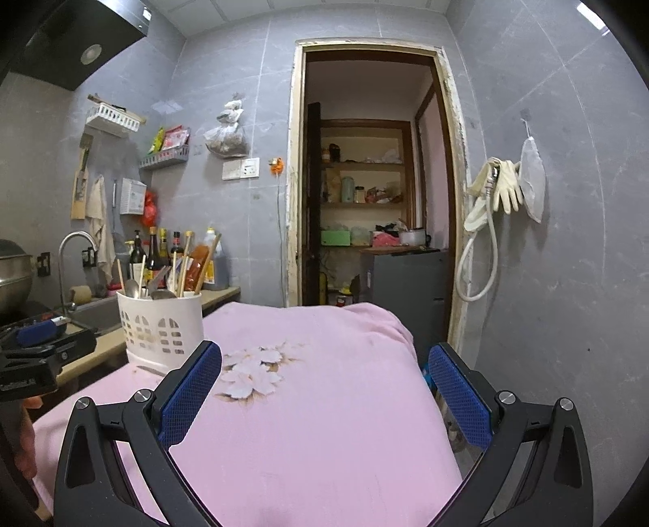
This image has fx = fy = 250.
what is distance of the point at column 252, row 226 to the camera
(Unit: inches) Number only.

38.7

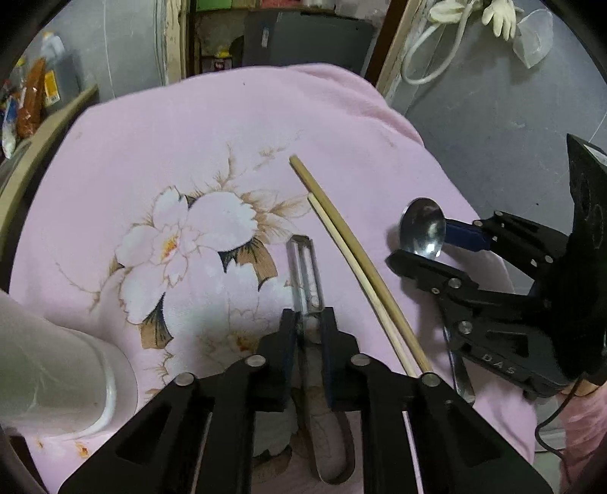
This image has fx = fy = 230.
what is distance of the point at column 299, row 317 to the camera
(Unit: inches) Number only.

4.9

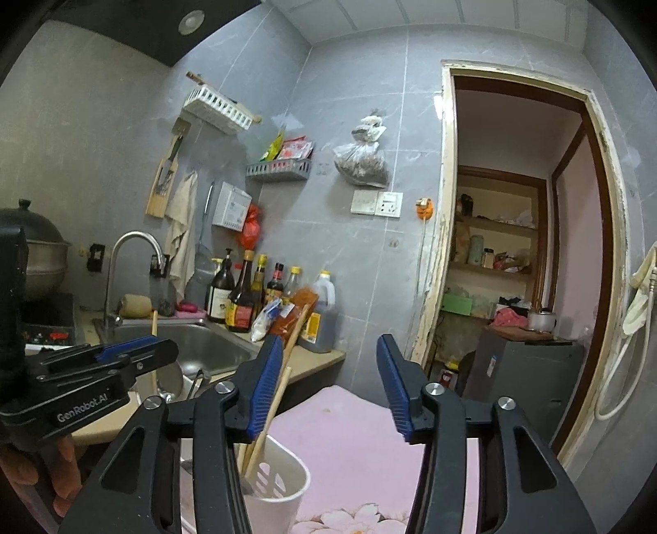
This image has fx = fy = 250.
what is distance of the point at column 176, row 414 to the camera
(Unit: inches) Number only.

2.5

